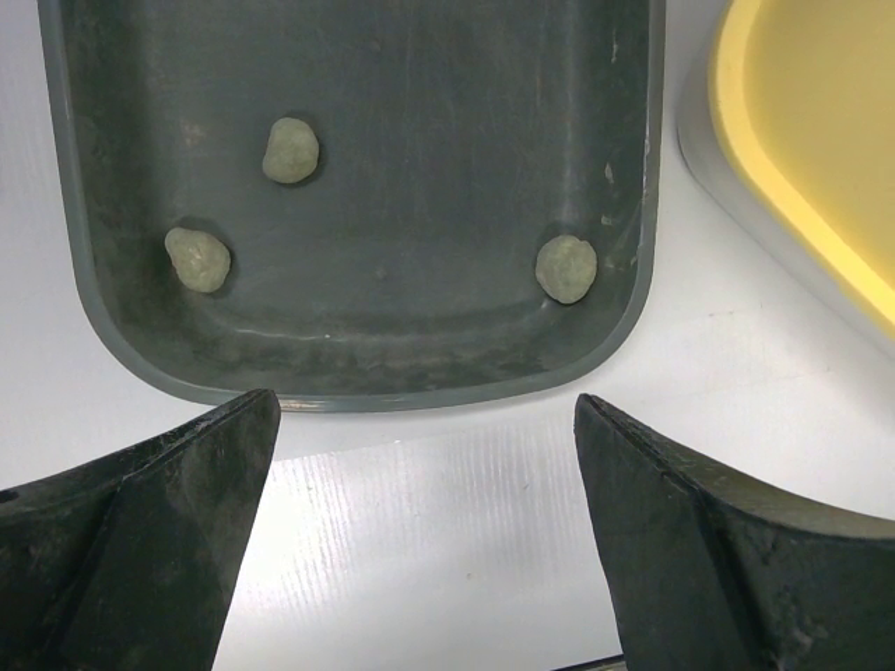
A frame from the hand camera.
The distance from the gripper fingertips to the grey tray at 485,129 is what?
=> That's about 20.6 centimetres.
